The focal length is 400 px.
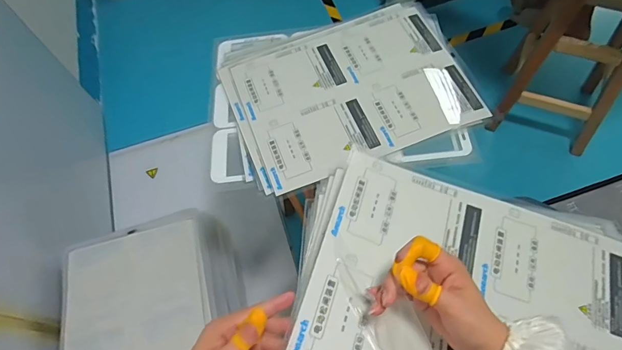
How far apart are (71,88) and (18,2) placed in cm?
40.1

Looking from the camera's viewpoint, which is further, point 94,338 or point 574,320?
point 94,338

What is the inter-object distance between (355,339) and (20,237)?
839 mm

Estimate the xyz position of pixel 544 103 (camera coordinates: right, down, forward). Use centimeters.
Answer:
(71.7, -21.9, 120.0)

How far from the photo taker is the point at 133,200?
1.404 m

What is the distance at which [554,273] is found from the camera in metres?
0.475

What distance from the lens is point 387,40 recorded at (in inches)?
28.54

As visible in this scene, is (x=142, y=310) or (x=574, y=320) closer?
(x=574, y=320)

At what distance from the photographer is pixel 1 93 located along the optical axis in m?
0.993

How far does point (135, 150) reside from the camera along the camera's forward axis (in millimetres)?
1414

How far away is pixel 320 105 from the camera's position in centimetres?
67.7

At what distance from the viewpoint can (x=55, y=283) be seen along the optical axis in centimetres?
96.0

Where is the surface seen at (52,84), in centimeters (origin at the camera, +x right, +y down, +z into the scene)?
(-78.2, -27.5, 125.9)

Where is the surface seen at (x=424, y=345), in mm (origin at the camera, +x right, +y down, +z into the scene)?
(117, 175, 414)

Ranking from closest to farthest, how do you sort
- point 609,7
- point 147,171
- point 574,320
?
point 574,320, point 609,7, point 147,171

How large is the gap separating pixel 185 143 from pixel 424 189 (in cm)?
105.9

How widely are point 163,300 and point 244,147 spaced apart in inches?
16.87

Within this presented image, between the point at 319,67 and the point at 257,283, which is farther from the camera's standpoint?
the point at 257,283

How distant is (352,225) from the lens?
47.0 cm

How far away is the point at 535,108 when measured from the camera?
1.248 metres

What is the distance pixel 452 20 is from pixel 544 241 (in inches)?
54.10

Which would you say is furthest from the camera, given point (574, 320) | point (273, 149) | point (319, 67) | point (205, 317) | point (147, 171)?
point (147, 171)

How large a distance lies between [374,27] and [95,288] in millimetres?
789
